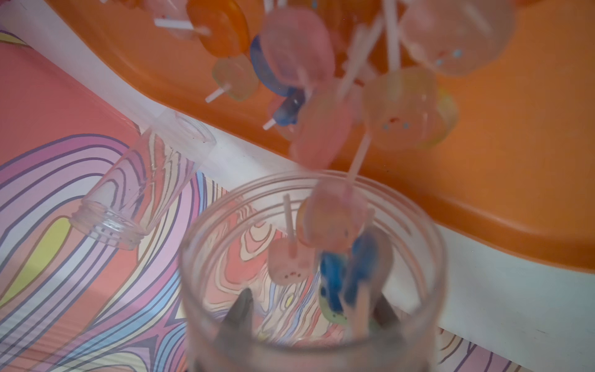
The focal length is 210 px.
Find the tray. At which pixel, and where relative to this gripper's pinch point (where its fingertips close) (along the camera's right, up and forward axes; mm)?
(515, 144), offset (71, 62, -27)

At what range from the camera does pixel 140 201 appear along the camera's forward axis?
0.569ft

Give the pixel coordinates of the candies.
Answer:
[322, 96]

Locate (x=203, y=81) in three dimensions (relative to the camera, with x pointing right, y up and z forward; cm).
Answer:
(-6.1, 6.0, 13.3)

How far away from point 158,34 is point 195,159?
109mm

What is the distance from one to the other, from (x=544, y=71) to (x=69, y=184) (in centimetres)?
51.8

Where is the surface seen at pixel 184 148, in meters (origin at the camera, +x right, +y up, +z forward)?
(-0.106, 0.030, 0.195)

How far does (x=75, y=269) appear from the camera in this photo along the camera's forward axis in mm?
342

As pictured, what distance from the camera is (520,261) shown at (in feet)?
0.40

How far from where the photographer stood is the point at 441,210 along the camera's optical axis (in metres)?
0.11

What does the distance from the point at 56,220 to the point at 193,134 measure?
1.079 ft

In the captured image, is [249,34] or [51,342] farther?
[51,342]

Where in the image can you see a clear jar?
(309, 273)

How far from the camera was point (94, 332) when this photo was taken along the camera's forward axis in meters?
0.36

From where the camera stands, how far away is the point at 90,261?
1.157 feet

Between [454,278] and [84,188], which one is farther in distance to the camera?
[84,188]

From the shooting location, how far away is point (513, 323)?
0.22 metres

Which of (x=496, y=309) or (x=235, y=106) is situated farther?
(x=496, y=309)

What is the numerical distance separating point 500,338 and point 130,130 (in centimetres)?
67.0

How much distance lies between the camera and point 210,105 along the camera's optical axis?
154mm
